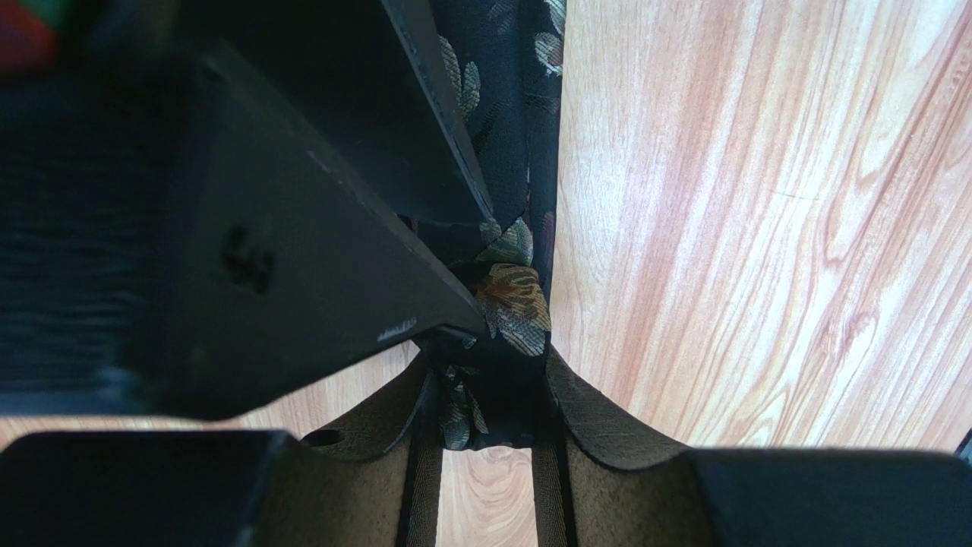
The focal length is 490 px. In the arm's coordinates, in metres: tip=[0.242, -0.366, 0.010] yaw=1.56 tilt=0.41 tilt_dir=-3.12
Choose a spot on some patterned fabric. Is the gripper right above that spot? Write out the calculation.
Patterned fabric: pixel (501, 35)
Spot straight below the gripper: (490, 341)
Gap right in the image: about 0.001 m
Gap up in the image: about 0.083 m
Image right, in the arm's axes = (cos(yaw), sin(yaw)) = (cos(1.56), sin(1.56)) = (0.011, 1.000)
Image up, in the arm's axes = (-sin(yaw), cos(yaw)) = (-1.000, 0.011)
Move = gap right * image right + gap up * image up = 0.001 * (0.011, 1.000) + 0.083 * (-1.000, 0.011) = (-0.083, 0.002) m
New position = tip + move = (0.242, -0.366) + (-0.083, 0.002) = (0.159, -0.364) m
Length of the move = sqrt((-0.083)^2 + 0.002^2) = 0.083 m
Lined up (within 0.02 m)? 0.083 >= 0.02, so no
